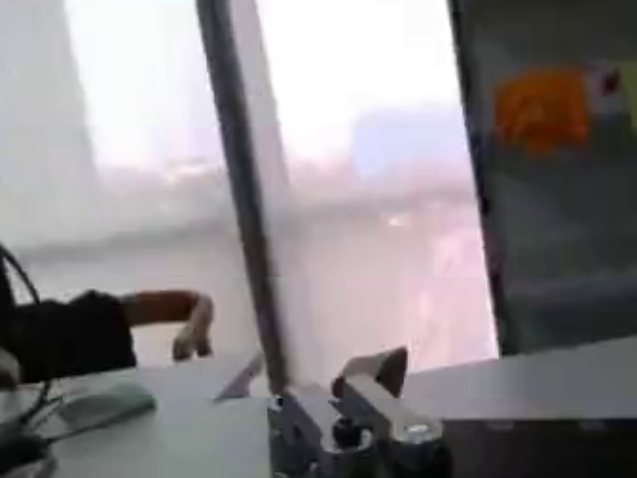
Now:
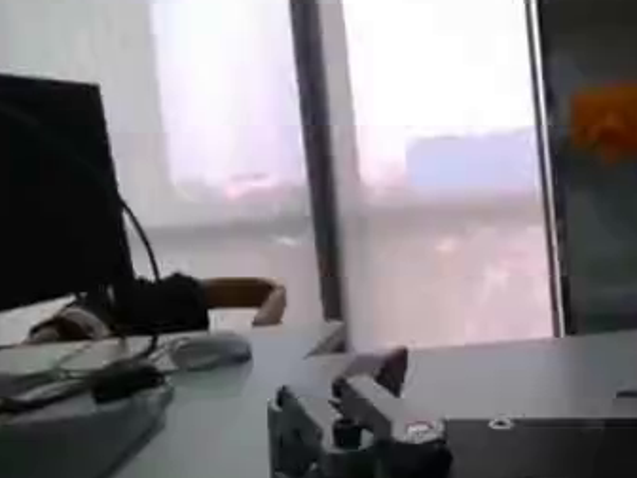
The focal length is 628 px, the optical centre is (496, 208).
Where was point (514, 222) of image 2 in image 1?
[450, 209]
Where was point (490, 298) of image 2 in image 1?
[429, 292]
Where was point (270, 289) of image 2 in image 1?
[193, 303]
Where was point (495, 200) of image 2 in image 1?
[428, 191]
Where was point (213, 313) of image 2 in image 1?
[136, 331]
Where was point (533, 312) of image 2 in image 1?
[474, 306]
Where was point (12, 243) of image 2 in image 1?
out of view
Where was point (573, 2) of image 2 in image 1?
out of view
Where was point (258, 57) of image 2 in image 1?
[163, 53]
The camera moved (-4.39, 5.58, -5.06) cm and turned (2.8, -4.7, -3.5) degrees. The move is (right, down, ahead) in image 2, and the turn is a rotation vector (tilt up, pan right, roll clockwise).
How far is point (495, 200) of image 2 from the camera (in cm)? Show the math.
In image 1: (428, 191)
Lens distortion: small
Corrected for the turn = (428, 191) rotated by (-2.8, 4.7, 3.5) degrees = (480, 219)
Disparity in y = 219 - 200 = 19 px
Pixels from centre = 219 - 208 = 11 px
Depth = (focal length × move down - pixels from centre × move ahead) / disparity = (628 × 5.58 - 11 × (-5.06)) / 19 = (3504.24 - (-55.66)) / 19 = 3559.9 / 19 = 187.4 cm
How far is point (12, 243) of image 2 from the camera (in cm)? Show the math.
In image 1: out of view, so can't triangulate
Depth ≈ 82.6 cm
